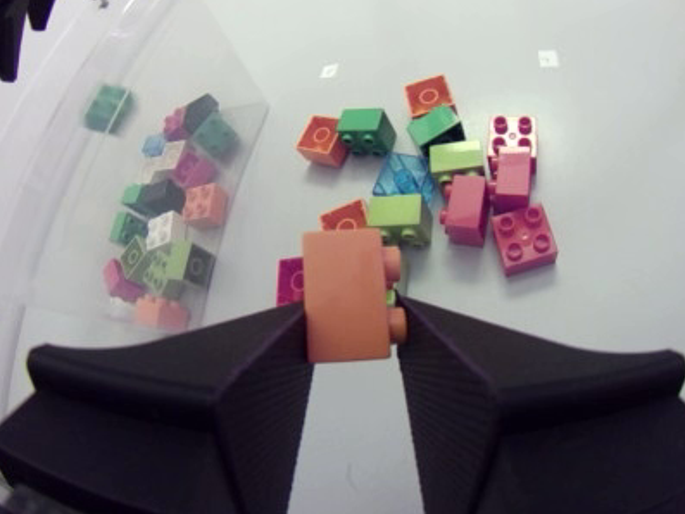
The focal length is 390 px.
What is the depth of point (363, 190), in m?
0.277
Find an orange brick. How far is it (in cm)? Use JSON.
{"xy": [345, 287], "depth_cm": 8.8}
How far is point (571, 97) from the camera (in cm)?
24.4
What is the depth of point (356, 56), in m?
0.348
